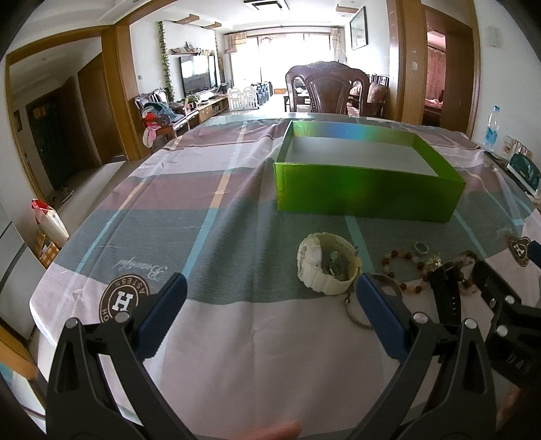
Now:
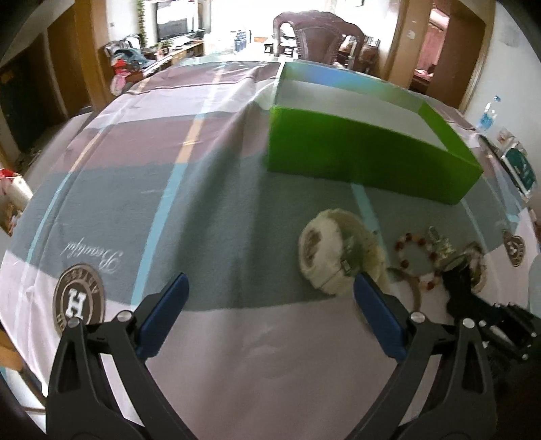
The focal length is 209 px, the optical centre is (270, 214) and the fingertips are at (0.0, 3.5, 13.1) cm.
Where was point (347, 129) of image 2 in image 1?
[341, 174]
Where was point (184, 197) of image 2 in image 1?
[216, 231]
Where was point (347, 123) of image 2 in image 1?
[341, 169]
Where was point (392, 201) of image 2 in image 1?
[381, 226]
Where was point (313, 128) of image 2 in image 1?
[312, 177]
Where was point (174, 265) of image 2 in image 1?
[207, 274]
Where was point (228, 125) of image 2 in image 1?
[249, 178]
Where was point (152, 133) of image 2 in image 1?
[189, 184]
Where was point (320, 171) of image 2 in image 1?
[319, 209]
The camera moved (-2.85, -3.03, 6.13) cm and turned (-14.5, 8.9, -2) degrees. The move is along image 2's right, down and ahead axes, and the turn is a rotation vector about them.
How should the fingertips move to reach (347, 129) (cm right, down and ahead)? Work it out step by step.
Same point in image 1: (341, 174)
Lens distortion: too large to triangulate
Estimated depth ≈ 16.0 cm
Right of the camera ≈ 6.6 cm
Down from the camera ≈ -7.4 cm
Offset = (right, down, depth) - fingertips = (6.6, -7.4, 16.0) - (0.0, 3.5, 13.1) = (6.6, -10.9, 2.9) cm
Between the fingers? no
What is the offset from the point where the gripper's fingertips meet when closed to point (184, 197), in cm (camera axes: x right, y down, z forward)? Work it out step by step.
Same point in image 1: (216, 231)
Lens distortion: small
With the camera's turn undone = (216, 231) rotated by (14.5, -8.9, 2) degrees = (179, 174)
Disparity in y = 174 - 197 = -23 px
Pixels from centre = 174 - 214 = -40 px
Depth = (focal length · move down - pixels from centre · move ahead) / disparity = (209 · (-3.03) - (-40) · 6.13) / (-23) = (-633.27 - (-245.2)) / (-23) = -388.07 / (-23) = 16.9 cm
Right of the camera ≈ -7.4 cm
Down from the camera ≈ -1.5 cm
Offset = (right, down, depth) - fingertips = (-7.4, -1.5, 16.9) - (0.0, 3.5, 13.1) = (-7.4, -5.0, 3.8) cm
Between the fingers? no
